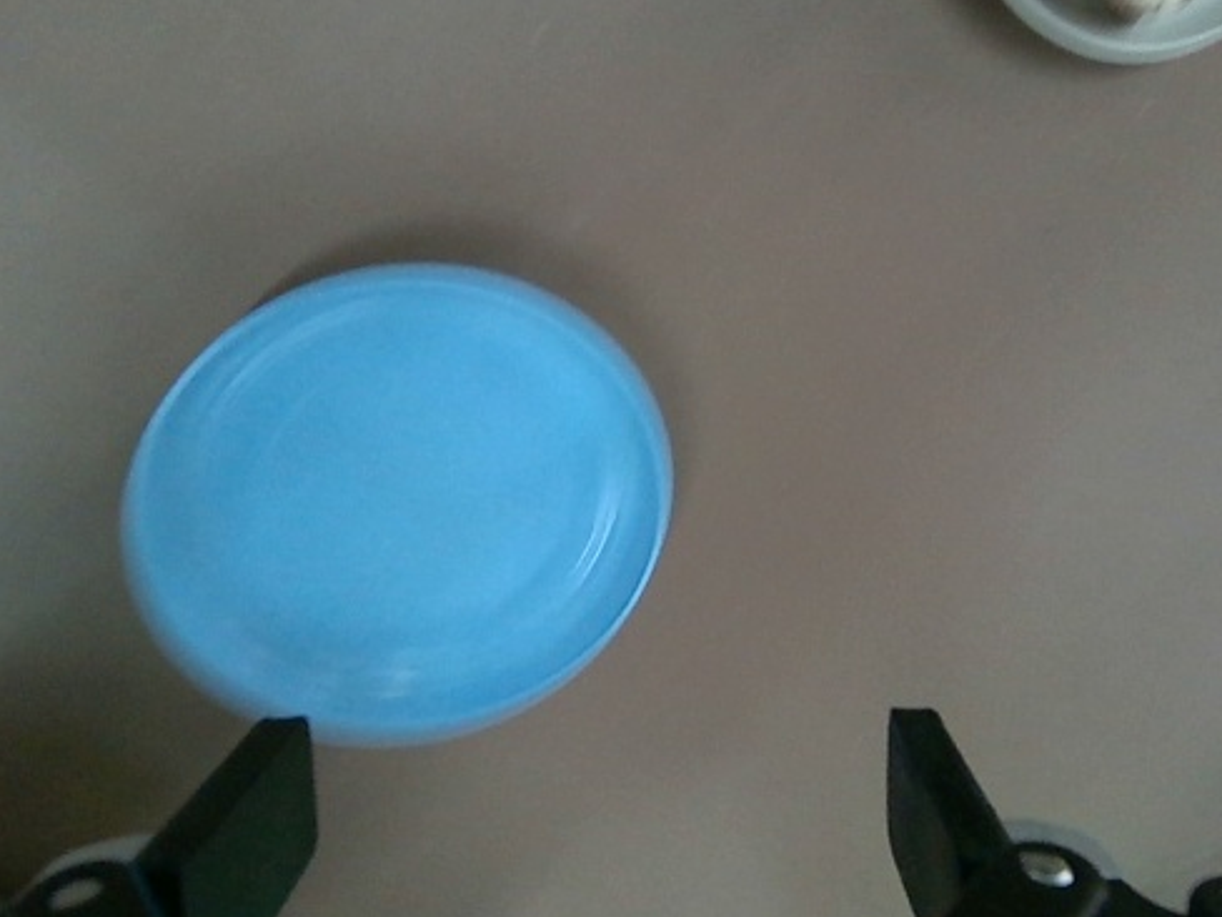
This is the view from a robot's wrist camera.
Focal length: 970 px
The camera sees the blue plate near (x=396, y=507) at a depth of 0.38 metres.
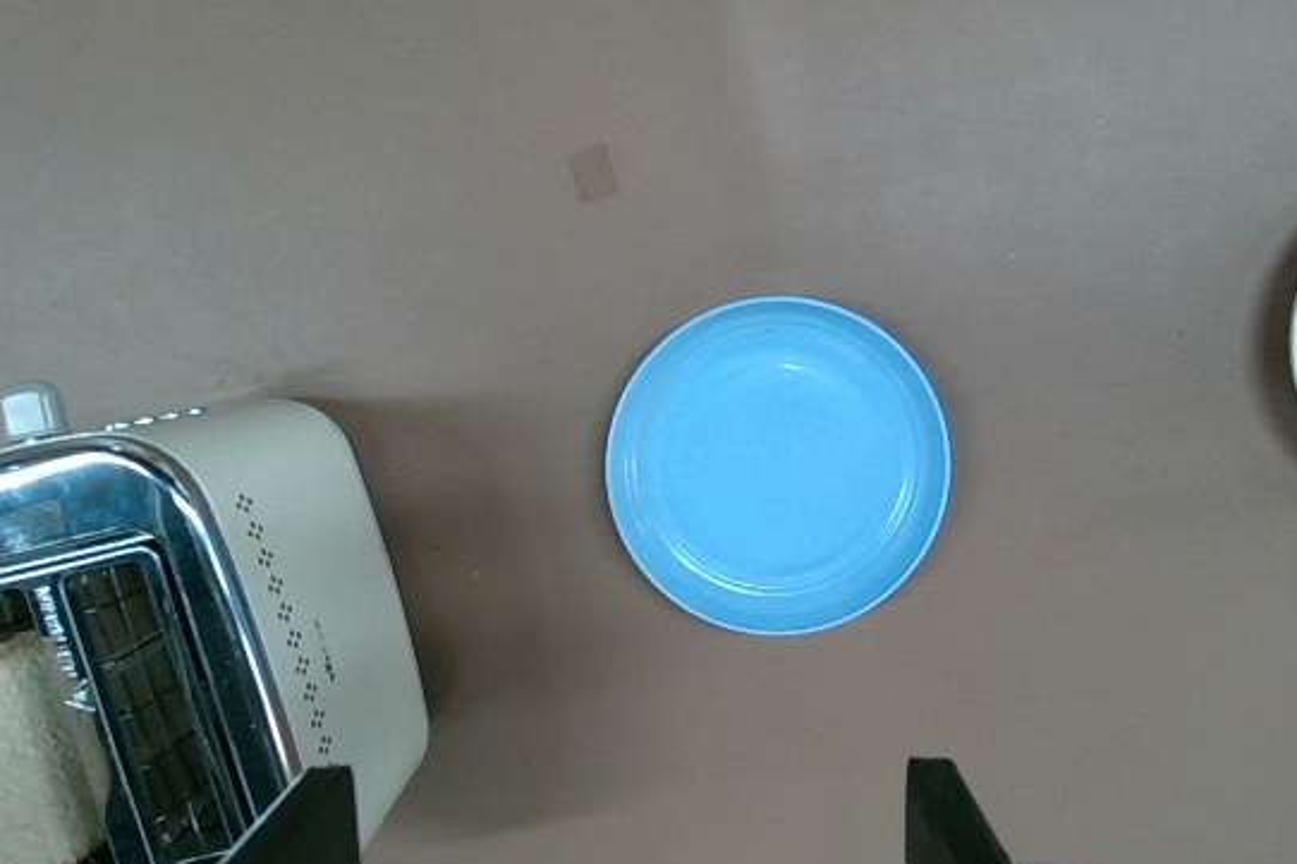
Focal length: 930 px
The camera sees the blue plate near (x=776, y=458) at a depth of 0.55 metres.
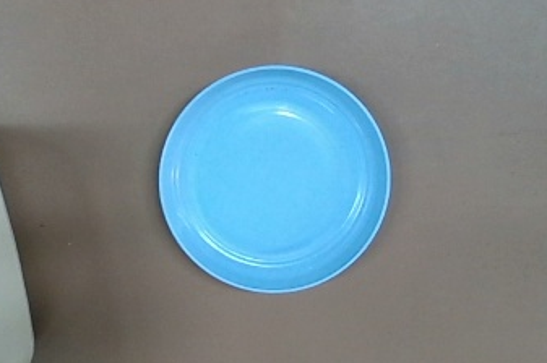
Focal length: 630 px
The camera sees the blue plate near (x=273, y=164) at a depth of 0.55 metres.
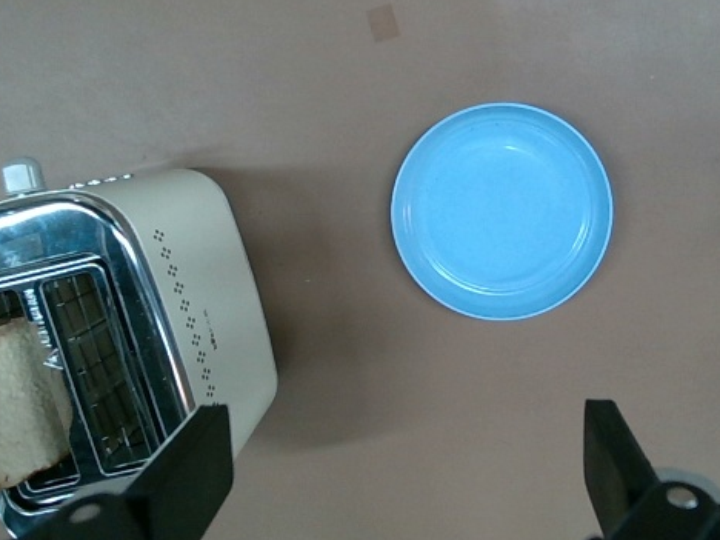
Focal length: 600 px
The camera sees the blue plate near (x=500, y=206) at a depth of 0.55 metres.
